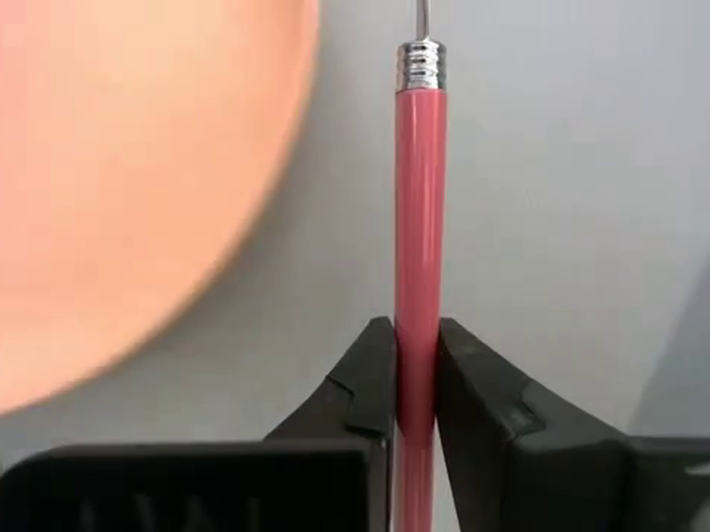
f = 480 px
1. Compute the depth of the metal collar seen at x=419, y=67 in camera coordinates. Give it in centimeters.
8.6 cm
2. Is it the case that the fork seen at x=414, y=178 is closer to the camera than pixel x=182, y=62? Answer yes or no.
yes
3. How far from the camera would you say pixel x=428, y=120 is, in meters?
0.086 m
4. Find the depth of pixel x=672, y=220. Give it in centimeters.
17.0 cm
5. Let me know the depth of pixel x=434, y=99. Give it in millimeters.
86 mm
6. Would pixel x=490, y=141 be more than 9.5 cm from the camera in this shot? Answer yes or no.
yes
